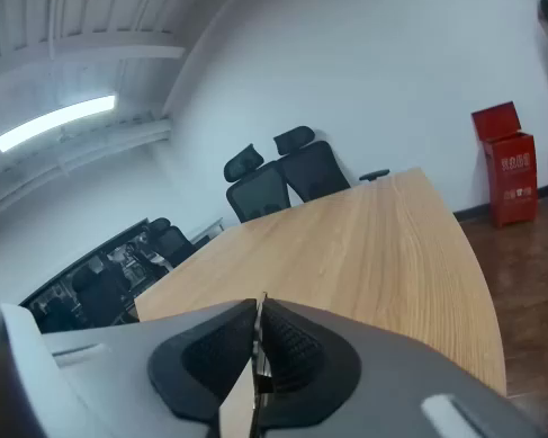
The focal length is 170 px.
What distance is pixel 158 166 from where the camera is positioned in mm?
2144

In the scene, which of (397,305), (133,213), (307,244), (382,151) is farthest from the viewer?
(133,213)

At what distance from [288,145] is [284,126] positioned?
0.230 metres

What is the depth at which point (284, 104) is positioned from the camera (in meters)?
1.114

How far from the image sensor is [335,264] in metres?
0.284

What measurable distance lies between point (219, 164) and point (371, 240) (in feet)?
5.645

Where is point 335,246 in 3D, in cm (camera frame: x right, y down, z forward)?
(12.5, 5.4, 33.2)

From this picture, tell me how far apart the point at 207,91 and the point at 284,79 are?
0.792 meters

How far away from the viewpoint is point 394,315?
0.150m

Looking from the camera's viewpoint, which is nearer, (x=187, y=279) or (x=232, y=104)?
(x=187, y=279)

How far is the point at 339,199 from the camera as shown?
0.554 metres

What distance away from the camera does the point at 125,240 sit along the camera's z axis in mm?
1838

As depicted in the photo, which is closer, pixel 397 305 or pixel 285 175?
pixel 397 305

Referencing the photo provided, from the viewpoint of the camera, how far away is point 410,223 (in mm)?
262

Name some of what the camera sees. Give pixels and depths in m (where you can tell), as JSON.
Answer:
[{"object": "clip", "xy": [261, 301]}, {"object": "tabletop", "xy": [376, 253], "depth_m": 0.252}]

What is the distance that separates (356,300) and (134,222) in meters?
2.627

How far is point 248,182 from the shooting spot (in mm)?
1067

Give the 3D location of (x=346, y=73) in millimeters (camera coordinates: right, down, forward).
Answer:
(449, -887, 823)
